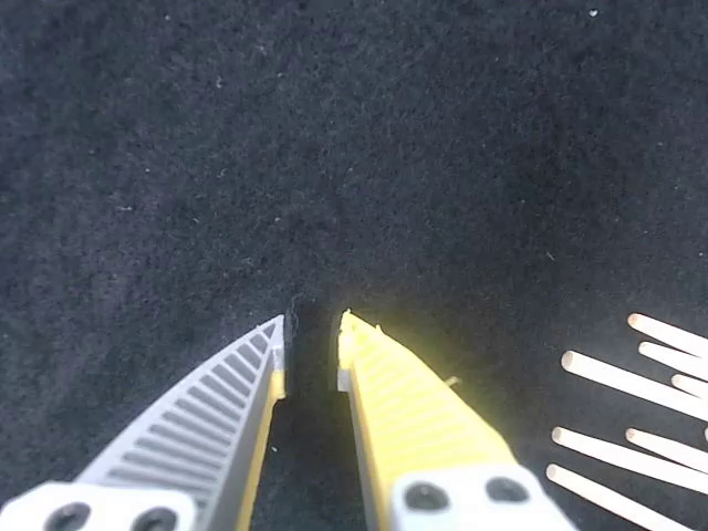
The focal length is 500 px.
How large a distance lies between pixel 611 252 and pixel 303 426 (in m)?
0.097

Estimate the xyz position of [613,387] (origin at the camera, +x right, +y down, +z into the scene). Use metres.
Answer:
(0.078, 0.037, 0.145)

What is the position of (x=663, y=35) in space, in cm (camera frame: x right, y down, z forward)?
(8.9, -6.1, 13.8)

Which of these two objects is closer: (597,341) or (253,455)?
(253,455)

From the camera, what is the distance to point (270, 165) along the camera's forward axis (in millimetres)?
127

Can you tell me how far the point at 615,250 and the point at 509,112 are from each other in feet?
0.162

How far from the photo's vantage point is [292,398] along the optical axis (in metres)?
0.133

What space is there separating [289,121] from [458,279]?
0.200 ft

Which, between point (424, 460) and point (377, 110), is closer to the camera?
point (424, 460)

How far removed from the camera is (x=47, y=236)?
0.397ft

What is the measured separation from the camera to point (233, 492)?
0.084 meters

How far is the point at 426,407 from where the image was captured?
0.088m

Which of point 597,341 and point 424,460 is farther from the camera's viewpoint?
point 597,341

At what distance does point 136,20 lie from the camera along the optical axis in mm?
120

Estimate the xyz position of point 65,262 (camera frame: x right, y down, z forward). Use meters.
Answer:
(-0.067, 0.001, 0.122)

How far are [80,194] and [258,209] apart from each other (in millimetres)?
42

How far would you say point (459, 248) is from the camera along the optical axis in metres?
0.135

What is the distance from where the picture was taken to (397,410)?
8.8cm

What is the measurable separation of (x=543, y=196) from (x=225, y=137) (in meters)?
0.086

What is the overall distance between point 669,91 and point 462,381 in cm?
9.9

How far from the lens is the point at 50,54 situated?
11.8cm
